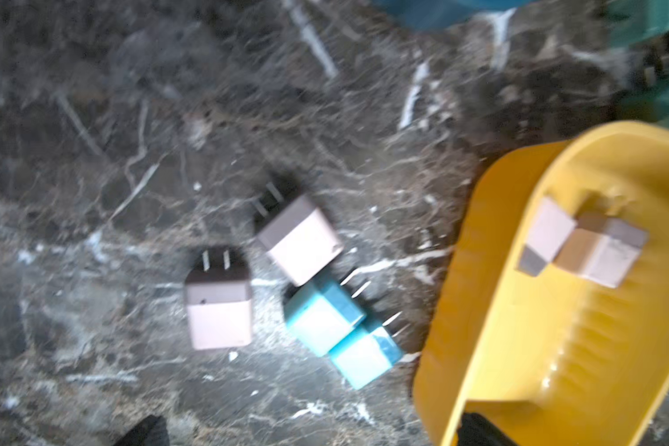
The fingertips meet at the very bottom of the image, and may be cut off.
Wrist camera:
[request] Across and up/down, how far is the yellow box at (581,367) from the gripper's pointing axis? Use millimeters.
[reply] right: 234 mm, down: 106 mm
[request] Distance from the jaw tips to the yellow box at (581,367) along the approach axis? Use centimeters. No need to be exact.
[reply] approximately 13 cm
